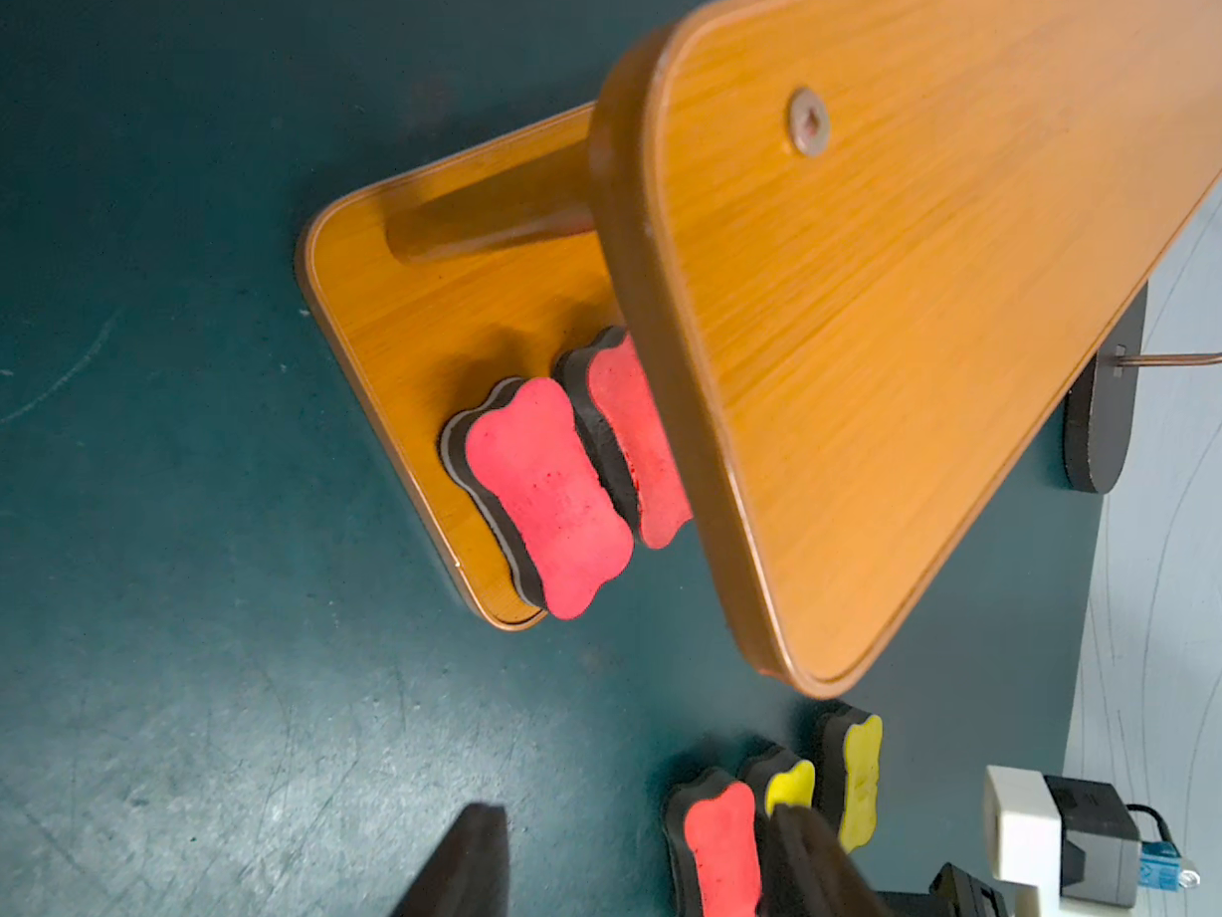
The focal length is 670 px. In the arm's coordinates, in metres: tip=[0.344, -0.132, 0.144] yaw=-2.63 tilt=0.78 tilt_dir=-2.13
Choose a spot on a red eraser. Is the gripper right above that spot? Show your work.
Red eraser: at (514, 459)
Going straight down, the gripper lands at: (341, 610)
Gap right in the picture ≈ 0.042 m
Gap up in the picture ≈ 0.041 m
Picture right, in the arm's axes = (cos(yaw), sin(yaw)) = (cos(-2.63), sin(-2.63)) = (-0.872, -0.490)
Picture up, in the arm's axes = (-sin(yaw), cos(yaw)) = (0.490, -0.872)
Move = gap right * picture right + gap up * picture up = 0.042 * (-0.872, -0.490) + 0.041 * (0.490, -0.872) = (-0.017, -0.056) m
Target = tip + move = (0.344, -0.132) + (-0.017, -0.056) = (0.327, -0.188) m
Length of the move = sqrt((-0.017)^2 + (-0.056)^2) = 0.059 m
Lined up (within 0.02 m)? 0.059 >= 0.02, so no
